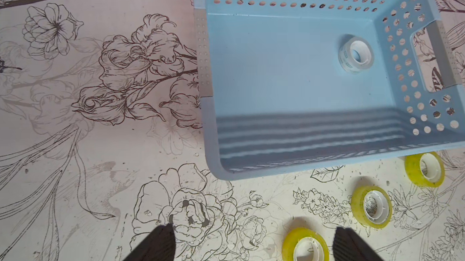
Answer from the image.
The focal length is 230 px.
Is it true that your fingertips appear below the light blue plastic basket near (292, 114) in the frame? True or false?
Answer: True.
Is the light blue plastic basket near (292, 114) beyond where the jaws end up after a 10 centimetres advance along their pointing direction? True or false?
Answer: True.
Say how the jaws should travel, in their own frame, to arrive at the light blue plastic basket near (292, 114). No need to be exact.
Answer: Measured from the fingertips in gripper coordinates, the light blue plastic basket near (292, 114) lies 5 centimetres right, 5 centimetres down and 19 centimetres forward.
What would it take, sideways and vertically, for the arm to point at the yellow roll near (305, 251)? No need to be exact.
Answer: 6 centimetres right and 16 centimetres down to line up with the yellow roll near (305, 251).
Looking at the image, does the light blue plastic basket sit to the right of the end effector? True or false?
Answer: True.
